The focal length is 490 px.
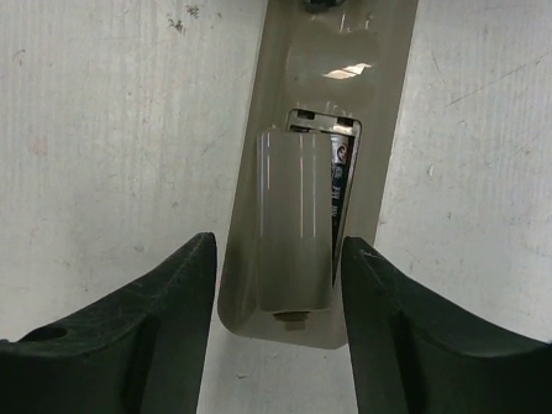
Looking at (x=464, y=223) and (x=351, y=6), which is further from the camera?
(x=464, y=223)

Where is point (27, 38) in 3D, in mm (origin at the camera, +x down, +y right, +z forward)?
(-60, -89, 172)

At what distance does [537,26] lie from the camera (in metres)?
0.170

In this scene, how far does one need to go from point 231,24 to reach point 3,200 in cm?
10.5

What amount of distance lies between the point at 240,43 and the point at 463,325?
128 millimetres

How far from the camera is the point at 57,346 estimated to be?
67mm

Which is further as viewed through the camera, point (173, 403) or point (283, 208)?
point (283, 208)

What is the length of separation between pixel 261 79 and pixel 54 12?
80 mm

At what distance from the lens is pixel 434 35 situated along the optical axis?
0.171 metres

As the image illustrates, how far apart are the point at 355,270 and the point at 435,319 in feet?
0.141

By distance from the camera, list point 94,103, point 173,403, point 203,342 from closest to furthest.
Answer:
point 173,403
point 203,342
point 94,103

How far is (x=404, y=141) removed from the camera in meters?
0.175

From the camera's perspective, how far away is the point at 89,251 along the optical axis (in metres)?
0.179

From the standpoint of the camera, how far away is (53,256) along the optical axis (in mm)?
180

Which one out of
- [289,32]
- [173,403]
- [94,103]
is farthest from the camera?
[94,103]

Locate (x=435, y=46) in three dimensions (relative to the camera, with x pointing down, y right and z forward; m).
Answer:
(-0.058, 0.057, 0.171)

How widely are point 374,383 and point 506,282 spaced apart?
0.104 meters

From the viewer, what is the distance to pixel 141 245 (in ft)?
0.587

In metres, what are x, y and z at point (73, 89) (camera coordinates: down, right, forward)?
(-0.042, -0.072, 0.173)

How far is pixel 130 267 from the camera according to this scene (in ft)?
0.590

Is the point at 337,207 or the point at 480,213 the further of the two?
the point at 480,213

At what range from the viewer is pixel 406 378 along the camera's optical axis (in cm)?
7.4
